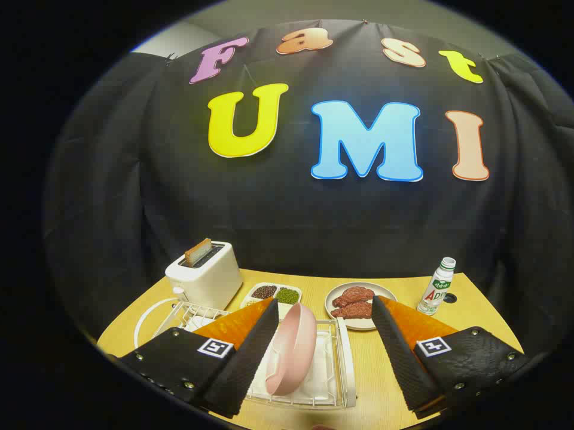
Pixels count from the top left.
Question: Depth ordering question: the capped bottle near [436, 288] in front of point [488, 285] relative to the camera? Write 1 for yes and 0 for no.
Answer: 1

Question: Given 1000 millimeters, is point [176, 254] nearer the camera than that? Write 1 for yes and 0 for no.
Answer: 1

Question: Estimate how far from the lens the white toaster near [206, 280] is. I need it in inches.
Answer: 16.3 inches.

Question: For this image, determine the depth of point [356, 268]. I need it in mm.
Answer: 601 millimeters.

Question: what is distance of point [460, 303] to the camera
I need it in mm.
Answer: 337 millimeters.

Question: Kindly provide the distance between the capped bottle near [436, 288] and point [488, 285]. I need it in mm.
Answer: 584 millimeters.

